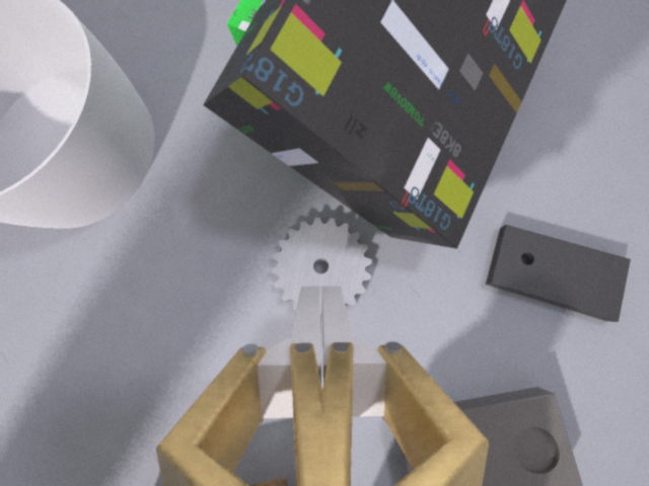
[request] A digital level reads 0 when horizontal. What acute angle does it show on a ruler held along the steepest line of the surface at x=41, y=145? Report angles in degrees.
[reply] approximately 0 degrees
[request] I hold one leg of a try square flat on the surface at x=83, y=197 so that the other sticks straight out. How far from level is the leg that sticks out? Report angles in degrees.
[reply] approximately 5 degrees
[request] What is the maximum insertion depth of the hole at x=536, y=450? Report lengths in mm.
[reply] approximately 4 mm
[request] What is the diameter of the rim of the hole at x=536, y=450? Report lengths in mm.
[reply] approximately 19 mm
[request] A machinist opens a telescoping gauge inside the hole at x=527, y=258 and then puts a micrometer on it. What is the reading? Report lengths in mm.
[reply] approximately 7 mm
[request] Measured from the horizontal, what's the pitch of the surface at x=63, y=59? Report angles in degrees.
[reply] approximately 81 degrees
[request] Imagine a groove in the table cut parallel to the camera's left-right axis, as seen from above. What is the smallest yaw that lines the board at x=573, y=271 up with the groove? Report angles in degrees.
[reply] approximately 18 degrees
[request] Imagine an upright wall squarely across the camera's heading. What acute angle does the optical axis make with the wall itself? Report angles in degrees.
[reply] approximately 13 degrees
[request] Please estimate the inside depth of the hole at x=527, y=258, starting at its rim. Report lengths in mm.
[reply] approximately 6 mm
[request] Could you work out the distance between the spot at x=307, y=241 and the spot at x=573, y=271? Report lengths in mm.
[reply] approximately 136 mm
